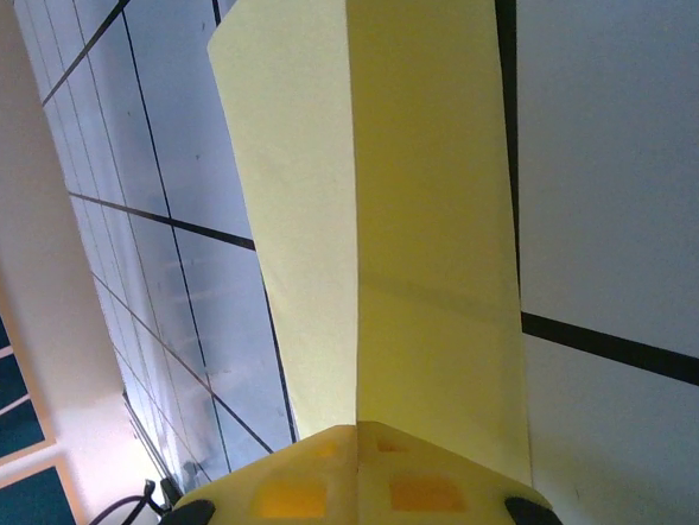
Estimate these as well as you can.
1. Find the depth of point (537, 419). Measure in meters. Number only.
0.085
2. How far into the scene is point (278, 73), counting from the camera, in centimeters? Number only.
11.6
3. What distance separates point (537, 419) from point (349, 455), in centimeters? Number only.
3.6
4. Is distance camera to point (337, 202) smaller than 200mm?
Yes
